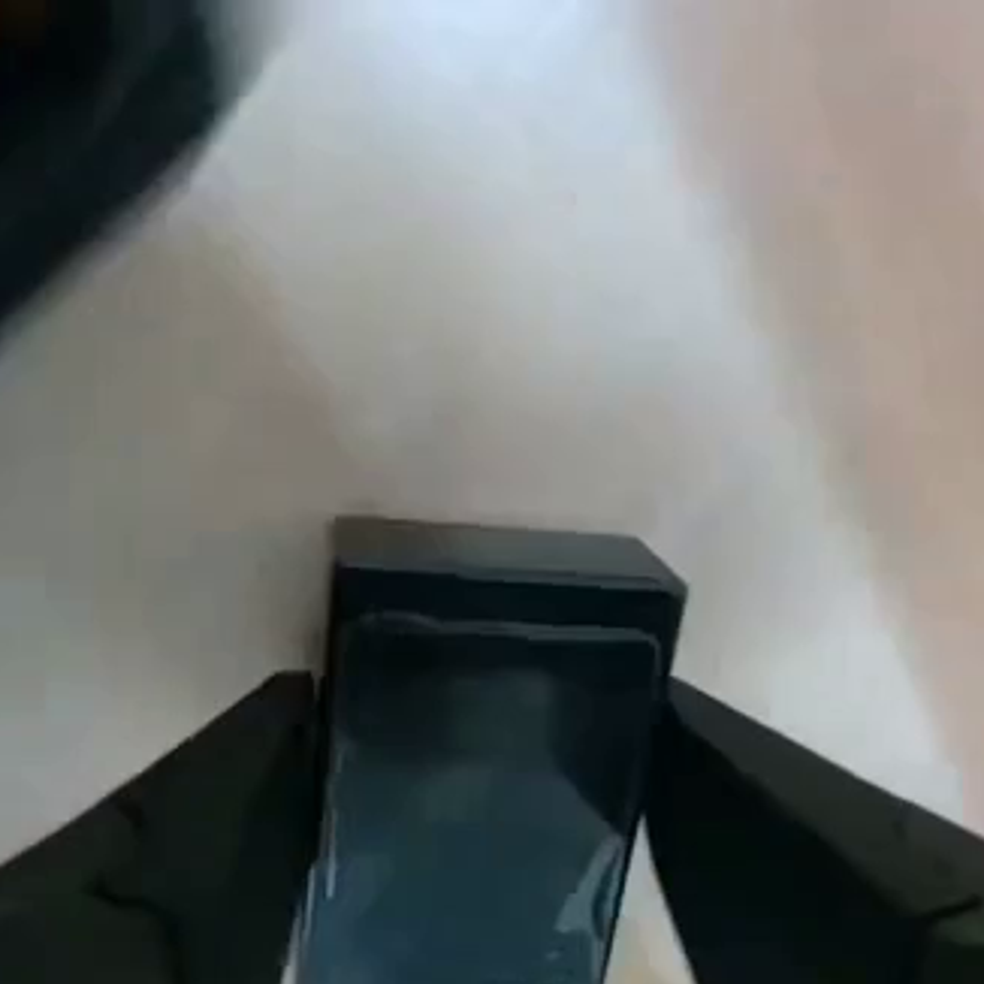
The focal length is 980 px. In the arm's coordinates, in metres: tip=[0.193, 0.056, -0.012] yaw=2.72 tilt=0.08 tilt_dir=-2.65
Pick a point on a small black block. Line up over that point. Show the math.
Small black block: at (481, 813)
Going straight down, the gripper lands at: (477, 712)
Gap right in the image ~ -0.002 m
Gap up in the image ~ -0.003 m
Image right, in the arm's axes = (cos(yaw), sin(yaw)) = (cos(2.72), sin(2.72)) = (-0.912, 0.409)
Image up, in the arm's axes = (-sin(yaw), cos(yaw)) = (-0.409, -0.912)
Move = gap right * image right + gap up * image up = -0.002 * (-0.912, 0.409) + (-0.003) * (-0.409, -0.912) = (0.003, 0.002) m
New position = tip + move = (0.193, 0.056) + (0.003, 0.002) = (0.196, 0.058) m
Distance to move = sqrt(0.003**2 + 0.002**2) = 0.004 m
Already lined up (within 0.02 m)? 0.004 < 0.02, so yes
